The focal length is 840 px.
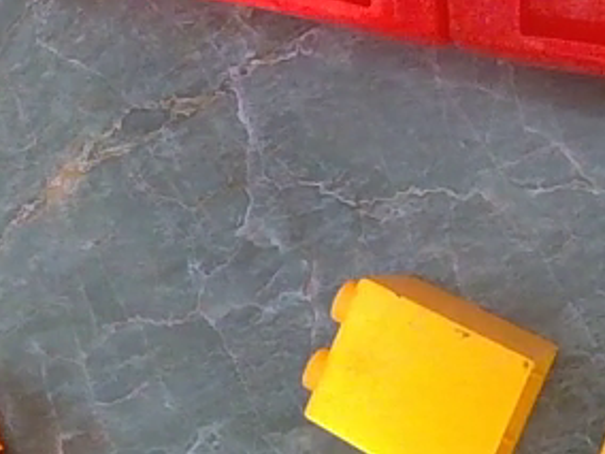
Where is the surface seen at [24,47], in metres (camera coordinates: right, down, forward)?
(-0.084, -0.055, 0.256)

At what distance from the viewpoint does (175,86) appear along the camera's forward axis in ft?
0.758

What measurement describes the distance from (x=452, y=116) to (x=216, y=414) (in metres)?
0.098

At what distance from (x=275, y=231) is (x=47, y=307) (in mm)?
77

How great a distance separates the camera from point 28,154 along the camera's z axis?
253 millimetres

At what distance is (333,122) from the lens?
21.0 centimetres

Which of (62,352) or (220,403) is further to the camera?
(62,352)

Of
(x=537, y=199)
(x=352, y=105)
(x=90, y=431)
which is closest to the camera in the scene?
(x=537, y=199)

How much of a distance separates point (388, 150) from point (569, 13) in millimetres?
66

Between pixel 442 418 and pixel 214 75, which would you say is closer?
pixel 442 418

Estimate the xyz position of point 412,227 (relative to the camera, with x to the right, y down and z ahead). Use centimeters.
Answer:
(2.7, 0.0, 19.9)

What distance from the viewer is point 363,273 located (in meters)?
0.204

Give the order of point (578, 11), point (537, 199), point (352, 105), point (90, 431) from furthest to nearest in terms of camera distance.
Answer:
point (90, 431)
point (352, 105)
point (537, 199)
point (578, 11)

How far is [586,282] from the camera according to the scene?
0.181 meters

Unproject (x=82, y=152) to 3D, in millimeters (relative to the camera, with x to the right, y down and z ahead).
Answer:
(-63, -22, 244)

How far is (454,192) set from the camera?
195 millimetres

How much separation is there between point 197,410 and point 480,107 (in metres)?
0.107

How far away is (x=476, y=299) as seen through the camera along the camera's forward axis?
19.2 centimetres

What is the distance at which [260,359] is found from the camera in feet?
0.708

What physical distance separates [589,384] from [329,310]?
6.4 centimetres

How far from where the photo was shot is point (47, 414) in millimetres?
245

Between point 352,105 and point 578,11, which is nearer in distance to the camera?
point 578,11

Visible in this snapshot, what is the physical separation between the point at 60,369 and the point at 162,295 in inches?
1.59
